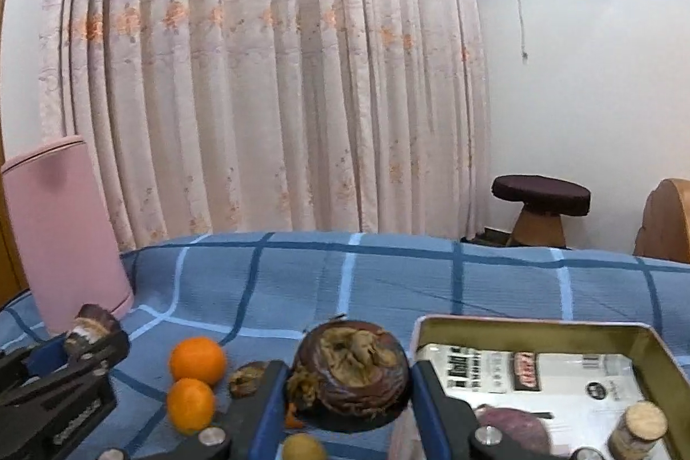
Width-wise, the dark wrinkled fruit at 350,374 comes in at 0.038 m.
